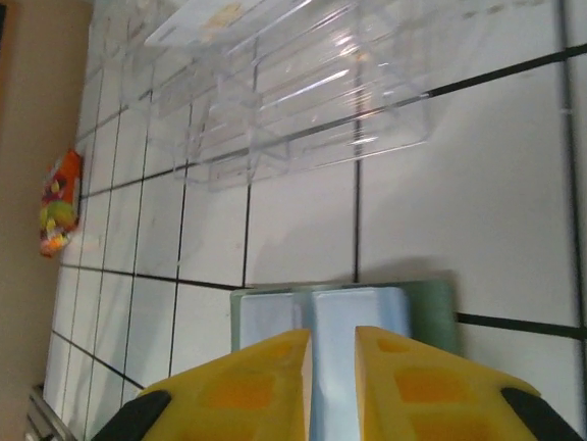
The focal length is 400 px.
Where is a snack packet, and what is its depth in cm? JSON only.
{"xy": [61, 193], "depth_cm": 56.9}
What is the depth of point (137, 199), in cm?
43.2
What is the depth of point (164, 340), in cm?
34.6
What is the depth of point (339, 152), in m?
0.224
